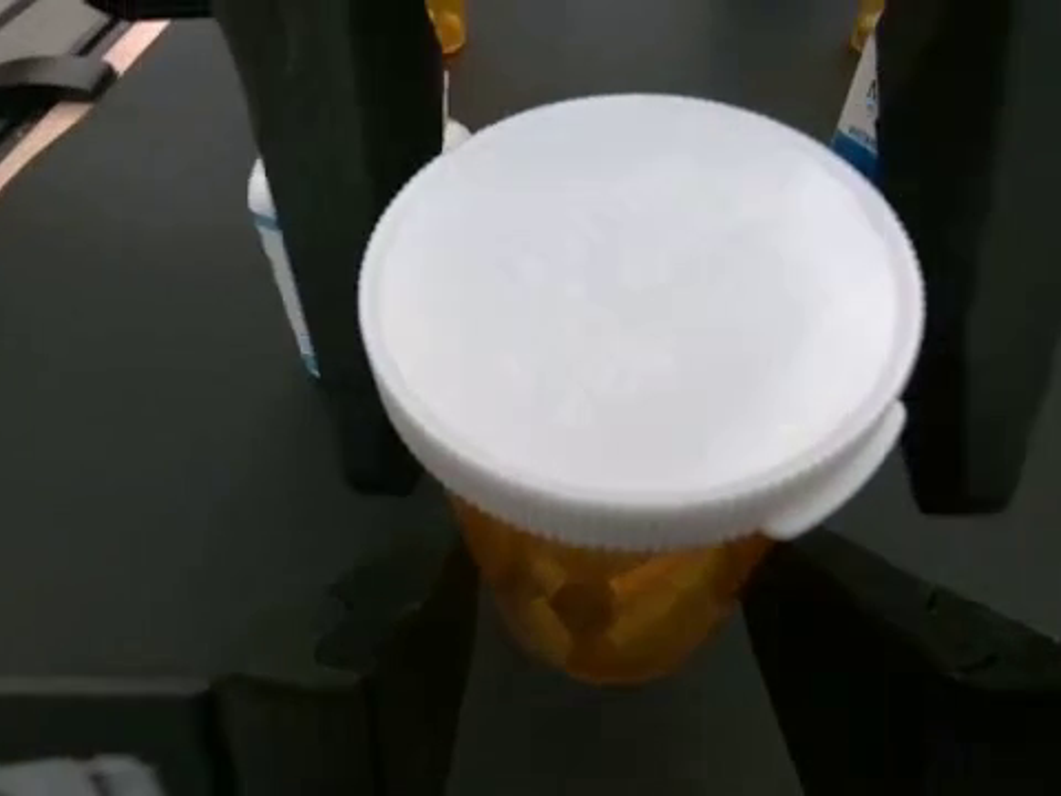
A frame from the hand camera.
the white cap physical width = 5 centimetres
